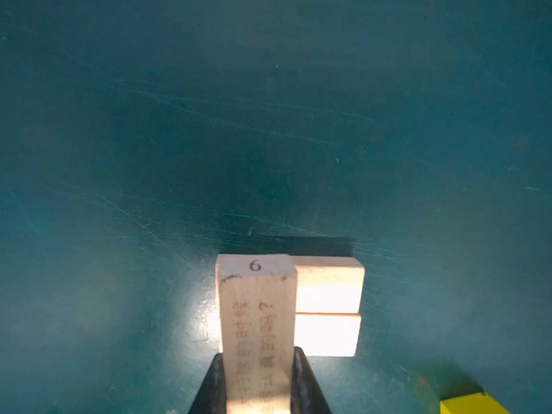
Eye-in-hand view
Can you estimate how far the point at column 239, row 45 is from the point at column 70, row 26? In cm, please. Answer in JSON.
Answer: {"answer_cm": 7.4}
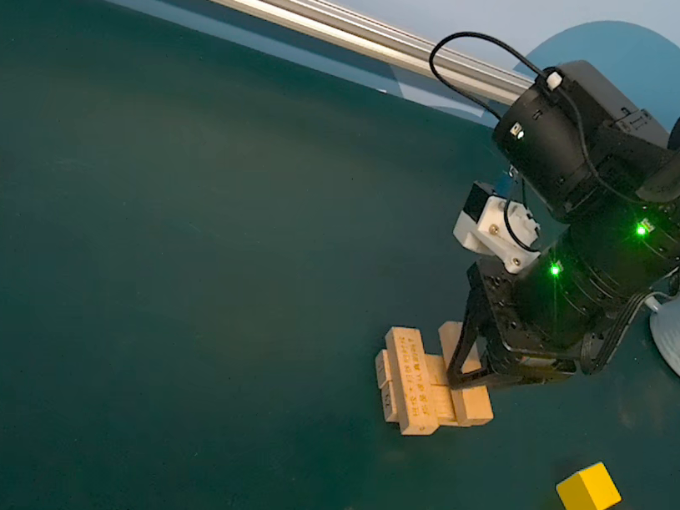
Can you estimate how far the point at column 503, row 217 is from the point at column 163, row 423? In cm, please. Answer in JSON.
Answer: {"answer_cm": 25.3}
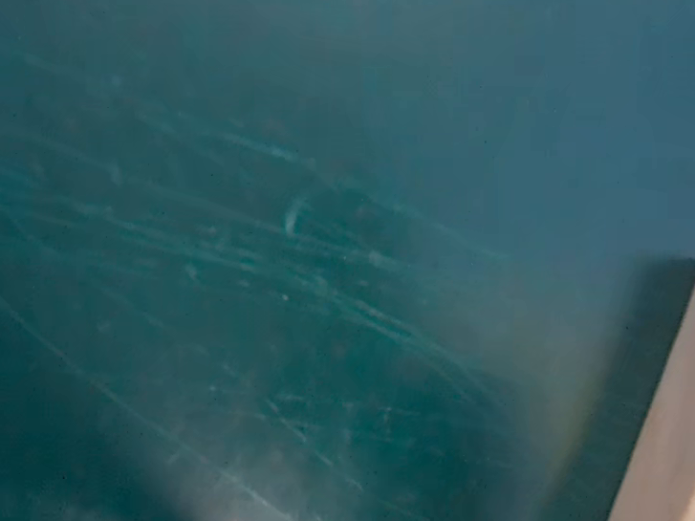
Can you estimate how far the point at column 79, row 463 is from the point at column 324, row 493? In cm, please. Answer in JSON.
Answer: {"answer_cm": 3.8}
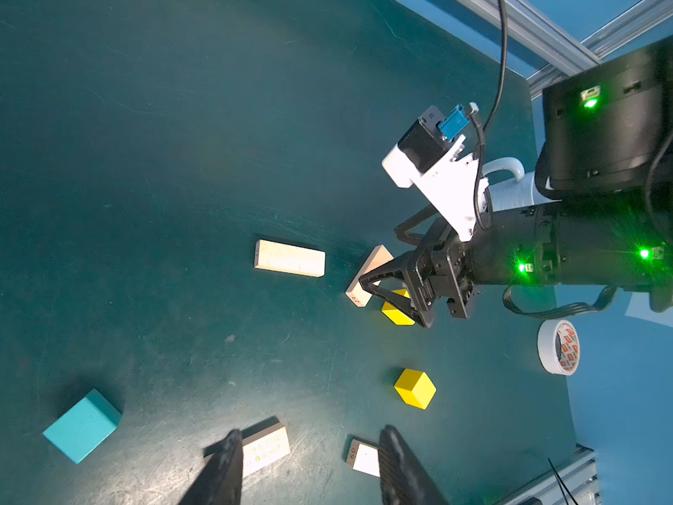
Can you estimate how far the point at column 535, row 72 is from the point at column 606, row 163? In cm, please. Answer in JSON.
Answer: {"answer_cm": 63.7}
